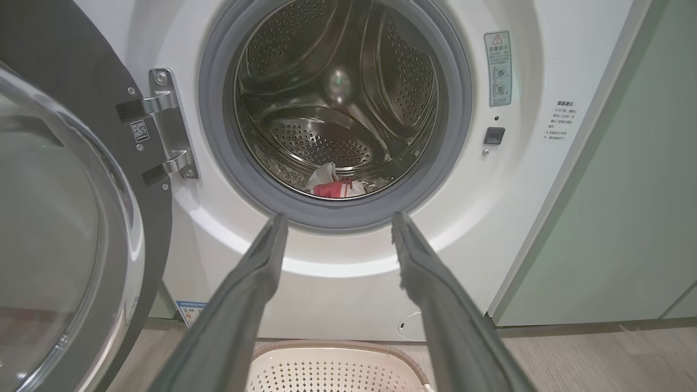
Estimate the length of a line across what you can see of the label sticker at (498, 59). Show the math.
Actual size ≈ 8.2 cm
Edge pixels: (496, 32), (502, 105)
Apparent size = √((502 − 496)² + (105 − 32)²) = 73 px
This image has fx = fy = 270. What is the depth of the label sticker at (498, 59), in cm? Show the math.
Distance from the camera = focal length × actual size ÷ apparent size = 270 × 8.2 ÷ 73 = 30.3 cm
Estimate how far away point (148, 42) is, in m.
0.284
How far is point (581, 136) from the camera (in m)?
0.339
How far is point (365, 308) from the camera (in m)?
0.512
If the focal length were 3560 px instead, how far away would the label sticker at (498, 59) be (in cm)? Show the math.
Distance from the camera = focal length × actual size ÷ apparent size = 3560 × 8.2 ÷ 73 = 399.9 cm
